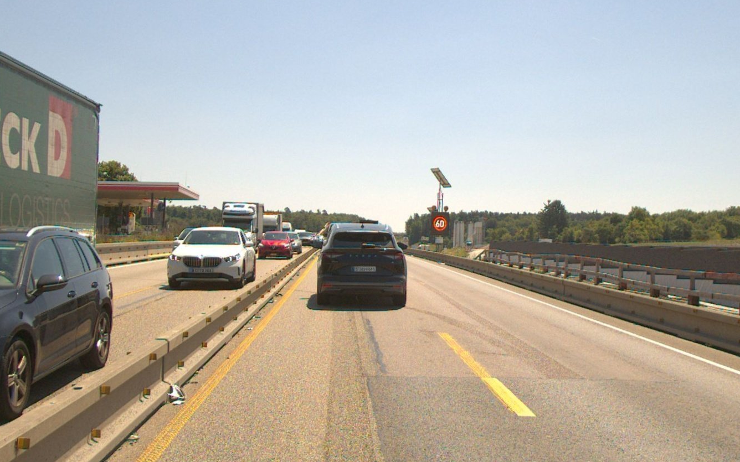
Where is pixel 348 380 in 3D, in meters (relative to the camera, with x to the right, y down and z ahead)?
(-0.22, 1.46, 9.16)

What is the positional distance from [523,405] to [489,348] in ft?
12.5

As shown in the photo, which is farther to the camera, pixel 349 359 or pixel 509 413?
pixel 349 359

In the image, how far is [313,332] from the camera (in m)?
13.3

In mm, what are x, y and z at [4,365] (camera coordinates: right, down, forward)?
(-2873, 1008, 7048)

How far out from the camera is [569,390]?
8.71 meters

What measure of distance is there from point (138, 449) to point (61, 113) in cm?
1181

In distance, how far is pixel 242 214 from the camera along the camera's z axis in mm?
56700

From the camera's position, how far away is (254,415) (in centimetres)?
731

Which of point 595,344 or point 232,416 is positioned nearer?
point 232,416

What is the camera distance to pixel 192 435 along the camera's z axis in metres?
6.65

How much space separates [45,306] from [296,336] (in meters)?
5.53

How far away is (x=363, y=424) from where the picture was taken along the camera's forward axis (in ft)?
23.1

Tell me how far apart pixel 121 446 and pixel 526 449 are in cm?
281

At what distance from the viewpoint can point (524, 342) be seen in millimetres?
12457

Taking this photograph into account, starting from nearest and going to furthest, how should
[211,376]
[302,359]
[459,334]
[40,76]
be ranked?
1. [211,376]
2. [302,359]
3. [459,334]
4. [40,76]

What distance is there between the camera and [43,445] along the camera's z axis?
4.40m

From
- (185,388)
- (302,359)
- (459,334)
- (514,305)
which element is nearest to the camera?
(185,388)

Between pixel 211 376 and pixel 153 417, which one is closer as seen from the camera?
pixel 153 417

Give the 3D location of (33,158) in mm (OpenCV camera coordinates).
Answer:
(-5728, -1178, 15223)

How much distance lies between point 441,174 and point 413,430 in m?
60.0

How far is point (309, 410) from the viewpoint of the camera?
759cm

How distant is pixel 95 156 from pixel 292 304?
5.28 metres
